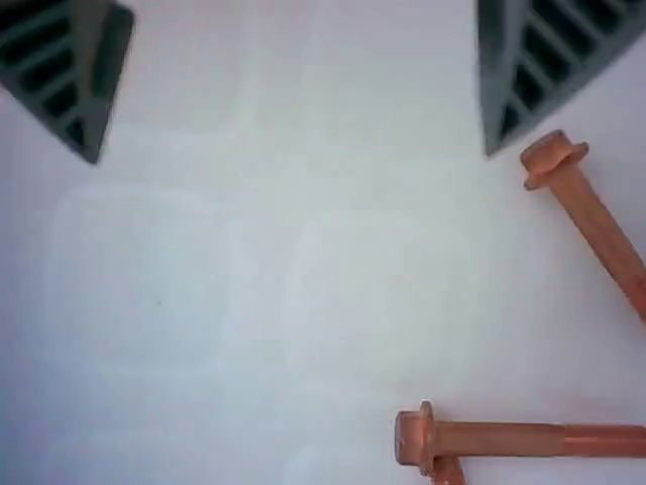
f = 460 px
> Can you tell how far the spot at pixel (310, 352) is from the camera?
274 millimetres
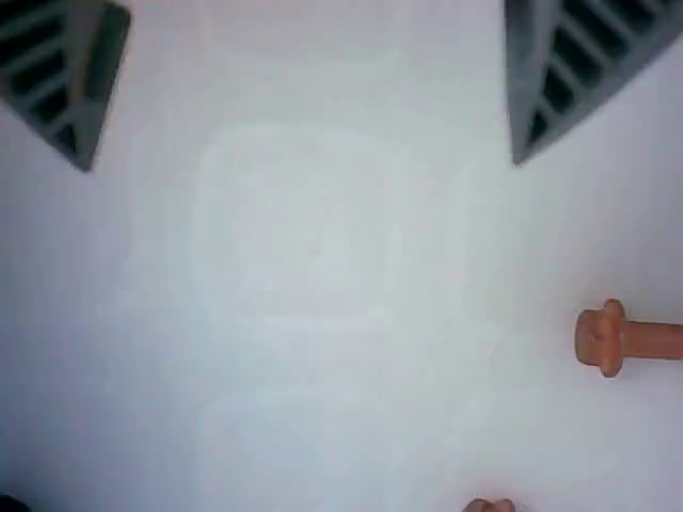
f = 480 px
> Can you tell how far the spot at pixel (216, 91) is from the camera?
283 millimetres
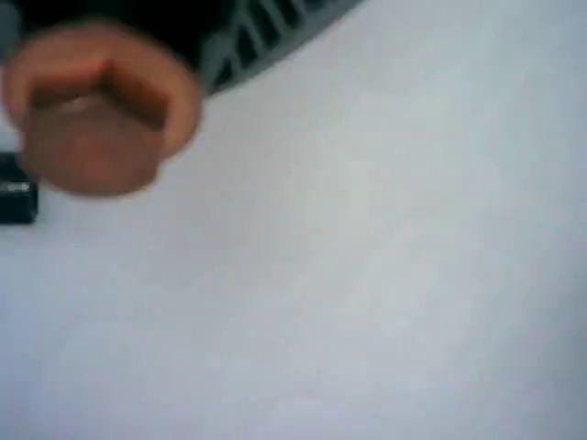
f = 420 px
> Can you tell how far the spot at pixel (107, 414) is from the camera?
202 millimetres
